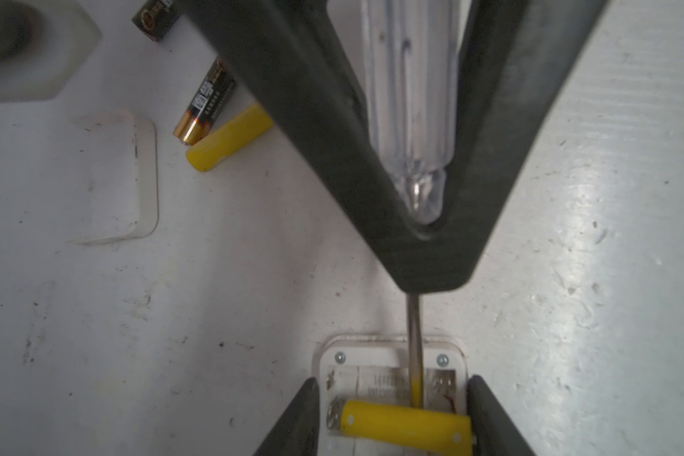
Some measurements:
- If the half-hidden black battery @ (x=158, y=16) is the target, which direction of camera turn would worsen the aim, left or right?
- Right.
- Horizontally speaking, is the remote control between the loose yellow battery @ (x=228, y=139) and the right edge of the image?
- Yes.
- Does nudging the seated yellow battery @ (x=404, y=427) toward the left edge of the picture mean closing in on the loose yellow battery @ (x=228, y=139) sideways?
- Yes.
- Suppose the half-hidden black battery @ (x=158, y=16) and the seated yellow battery @ (x=404, y=427) traded spots. Would the half-hidden black battery @ (x=158, y=16) then be farther from the camera than the seated yellow battery @ (x=404, y=427)?
- No.
- Compared with the loose yellow battery @ (x=228, y=139), does the remote control have more room between it and the photo's bottom edge?
- No.
- If a card slides sideways across the lens and the half-hidden black battery @ (x=158, y=16) is still visible after the remote control is hidden, which side did the card come from, right or left?
- Right.
